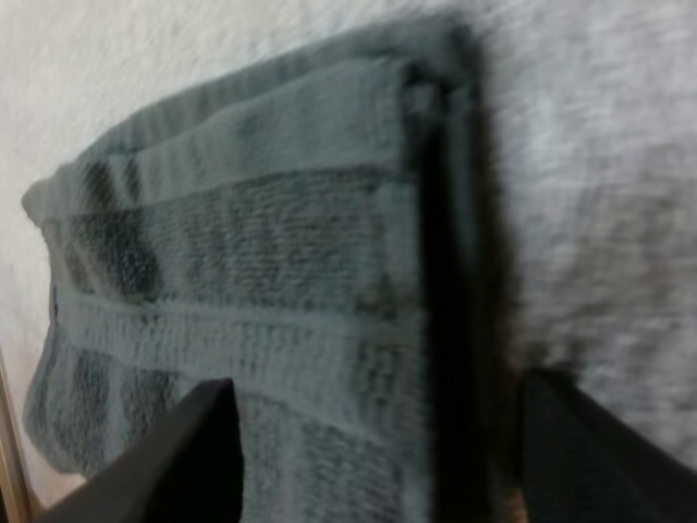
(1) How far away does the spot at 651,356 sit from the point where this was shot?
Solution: 9.5 cm
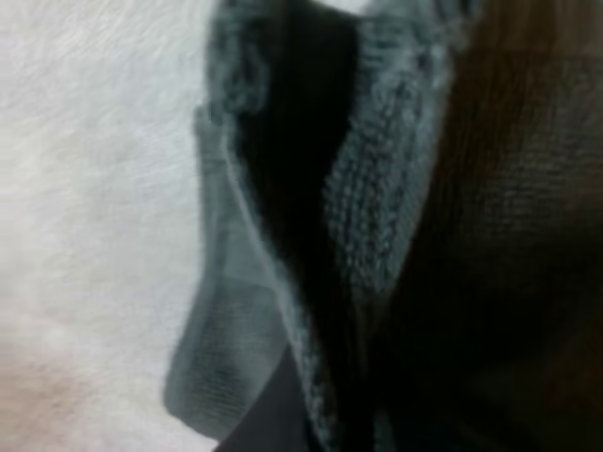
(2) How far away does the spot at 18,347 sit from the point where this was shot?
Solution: 35.1 cm
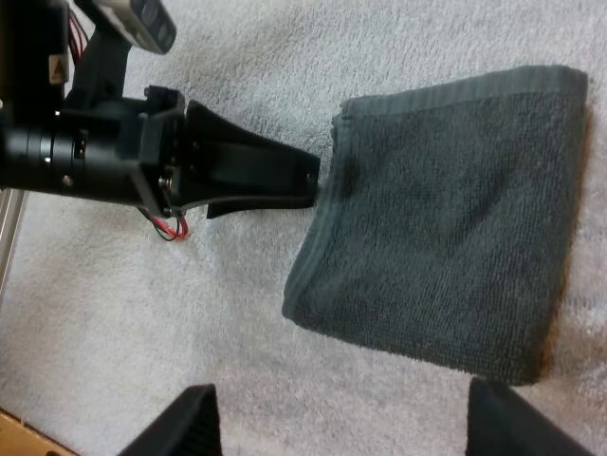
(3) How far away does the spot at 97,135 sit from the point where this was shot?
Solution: 29.8 cm
